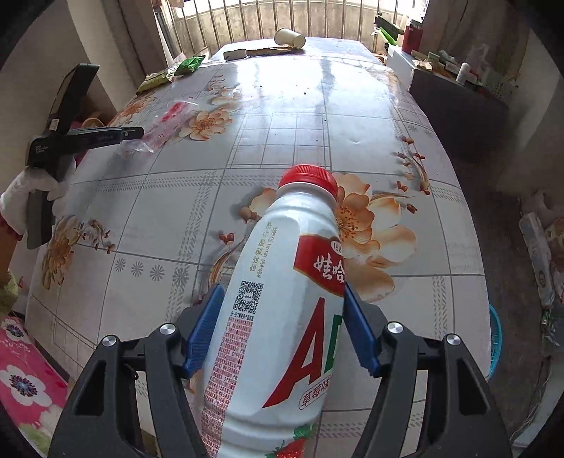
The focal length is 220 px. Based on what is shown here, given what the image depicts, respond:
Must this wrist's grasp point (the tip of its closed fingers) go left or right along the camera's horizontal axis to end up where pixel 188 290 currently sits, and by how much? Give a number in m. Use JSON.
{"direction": "left", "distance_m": 0.072}

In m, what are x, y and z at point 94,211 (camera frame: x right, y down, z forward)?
(-0.235, -0.027, 0.200)

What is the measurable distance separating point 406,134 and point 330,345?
0.247 m

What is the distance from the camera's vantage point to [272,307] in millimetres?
80

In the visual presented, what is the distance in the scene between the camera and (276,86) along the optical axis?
278 millimetres

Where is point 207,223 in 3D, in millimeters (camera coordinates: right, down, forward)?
(-61, -8, 176)

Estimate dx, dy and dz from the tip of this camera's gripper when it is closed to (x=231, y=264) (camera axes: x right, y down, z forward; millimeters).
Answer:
(-37, -13, 29)

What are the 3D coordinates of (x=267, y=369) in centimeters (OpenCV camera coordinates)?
(-0.5, 5.0, 6.7)

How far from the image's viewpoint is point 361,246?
155 millimetres

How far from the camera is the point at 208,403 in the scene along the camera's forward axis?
2.50 inches

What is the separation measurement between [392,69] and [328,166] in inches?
38.18

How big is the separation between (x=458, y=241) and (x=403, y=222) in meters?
0.062

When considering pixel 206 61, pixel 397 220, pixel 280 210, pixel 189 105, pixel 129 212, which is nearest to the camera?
pixel 280 210

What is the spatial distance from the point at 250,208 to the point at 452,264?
181 millimetres

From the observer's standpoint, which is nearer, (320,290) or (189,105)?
(320,290)

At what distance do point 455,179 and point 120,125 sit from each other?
0.532 meters

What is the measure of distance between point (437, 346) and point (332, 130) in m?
0.222

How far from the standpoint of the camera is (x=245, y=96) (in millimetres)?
269

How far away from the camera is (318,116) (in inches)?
9.07

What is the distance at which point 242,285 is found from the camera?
9.0cm

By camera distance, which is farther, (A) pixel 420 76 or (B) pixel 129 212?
(A) pixel 420 76

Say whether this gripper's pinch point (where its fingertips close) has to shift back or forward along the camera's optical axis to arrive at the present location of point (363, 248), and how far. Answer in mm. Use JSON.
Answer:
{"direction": "forward", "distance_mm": 25}

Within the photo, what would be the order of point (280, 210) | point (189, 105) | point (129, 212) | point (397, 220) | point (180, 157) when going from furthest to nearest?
point (189, 105) → point (180, 157) → point (129, 212) → point (397, 220) → point (280, 210)

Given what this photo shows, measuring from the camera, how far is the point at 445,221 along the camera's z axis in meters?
0.155

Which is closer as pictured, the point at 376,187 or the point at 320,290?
the point at 320,290

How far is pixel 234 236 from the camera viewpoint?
169 millimetres

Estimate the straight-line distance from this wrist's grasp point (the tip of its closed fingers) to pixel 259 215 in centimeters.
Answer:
7.1
